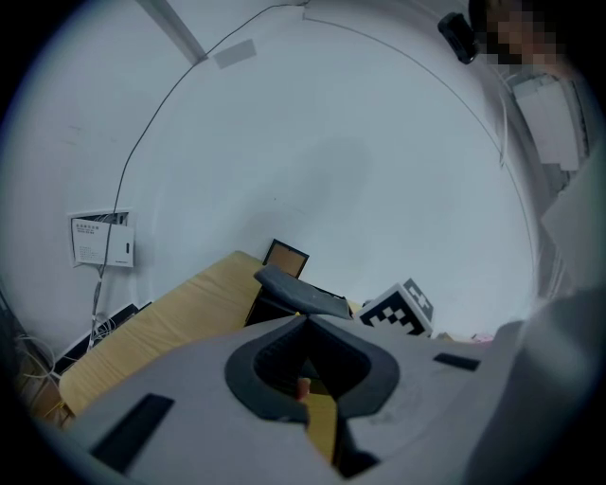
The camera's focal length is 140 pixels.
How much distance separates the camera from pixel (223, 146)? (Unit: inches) 18.3
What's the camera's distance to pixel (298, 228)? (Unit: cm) 53.4
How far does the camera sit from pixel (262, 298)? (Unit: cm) 26.1
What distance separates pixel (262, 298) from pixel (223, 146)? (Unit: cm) 58.8
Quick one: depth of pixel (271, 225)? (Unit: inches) 20.9
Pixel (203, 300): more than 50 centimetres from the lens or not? No.
